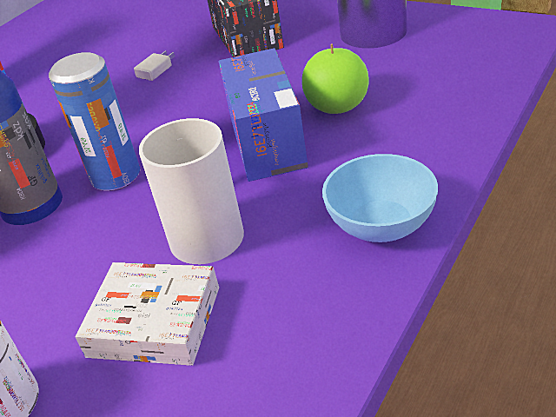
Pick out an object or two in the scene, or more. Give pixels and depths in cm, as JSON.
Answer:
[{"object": "plug", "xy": [154, 66], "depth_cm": 88.4}, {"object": "mug", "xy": [193, 189], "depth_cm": 56.4}]

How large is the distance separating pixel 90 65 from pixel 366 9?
0.358 m

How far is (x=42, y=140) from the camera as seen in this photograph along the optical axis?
791 millimetres

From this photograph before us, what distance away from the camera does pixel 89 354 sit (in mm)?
548

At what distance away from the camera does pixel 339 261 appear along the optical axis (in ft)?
1.955

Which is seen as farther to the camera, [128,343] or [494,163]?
[494,163]

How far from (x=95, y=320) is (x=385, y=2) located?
51.9 centimetres

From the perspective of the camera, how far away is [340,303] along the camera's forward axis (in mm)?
559

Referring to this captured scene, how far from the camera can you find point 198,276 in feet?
1.857

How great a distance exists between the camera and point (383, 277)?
0.574 meters

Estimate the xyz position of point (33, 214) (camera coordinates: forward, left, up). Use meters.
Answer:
(0.691, 0.241, -0.006)

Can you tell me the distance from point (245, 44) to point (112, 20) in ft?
0.904

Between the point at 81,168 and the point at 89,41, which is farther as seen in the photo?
the point at 89,41

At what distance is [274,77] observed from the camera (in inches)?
27.51

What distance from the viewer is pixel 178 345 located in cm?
51.7

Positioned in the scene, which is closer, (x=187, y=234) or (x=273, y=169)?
(x=187, y=234)

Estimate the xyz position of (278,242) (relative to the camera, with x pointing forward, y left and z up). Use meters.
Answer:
(0.624, 0.000, -0.031)

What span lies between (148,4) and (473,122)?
1.905ft
